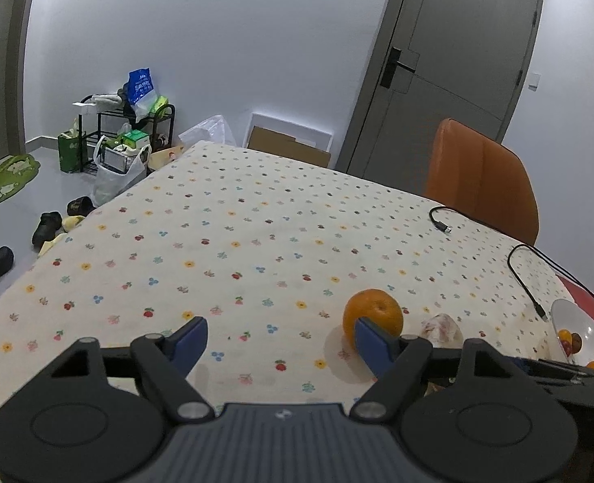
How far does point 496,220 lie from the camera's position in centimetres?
66.7

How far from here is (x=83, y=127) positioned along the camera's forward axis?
60.08 inches

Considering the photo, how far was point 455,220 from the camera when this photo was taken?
457mm

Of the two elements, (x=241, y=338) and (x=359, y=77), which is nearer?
(x=241, y=338)

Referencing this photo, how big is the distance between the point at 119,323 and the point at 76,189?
183.0cm

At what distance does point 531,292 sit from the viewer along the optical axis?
13.26 inches

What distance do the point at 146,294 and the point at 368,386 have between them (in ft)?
0.517

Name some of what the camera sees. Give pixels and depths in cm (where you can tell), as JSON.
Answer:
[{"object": "grey door", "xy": [441, 72], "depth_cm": 129.5}, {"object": "grey floor", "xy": [22, 222]}, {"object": "black rack", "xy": [172, 122], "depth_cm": 157.9}, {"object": "desk", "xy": [245, 239], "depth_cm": 26.4}, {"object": "orange chair", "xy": [485, 178], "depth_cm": 63.6}]

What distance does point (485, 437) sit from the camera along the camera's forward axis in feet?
0.144

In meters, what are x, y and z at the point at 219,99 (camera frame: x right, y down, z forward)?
(-0.424, -0.794, 1.525)

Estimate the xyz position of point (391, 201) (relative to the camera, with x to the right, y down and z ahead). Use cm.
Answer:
(14.2, -6.0, 43.7)

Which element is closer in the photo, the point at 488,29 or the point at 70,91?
the point at 488,29

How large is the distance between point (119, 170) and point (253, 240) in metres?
1.424

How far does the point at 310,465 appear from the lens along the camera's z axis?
0.141 feet

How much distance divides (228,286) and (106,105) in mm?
1793

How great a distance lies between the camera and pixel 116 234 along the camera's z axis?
221 mm

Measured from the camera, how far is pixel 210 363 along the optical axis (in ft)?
0.519

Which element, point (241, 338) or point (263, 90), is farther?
point (263, 90)
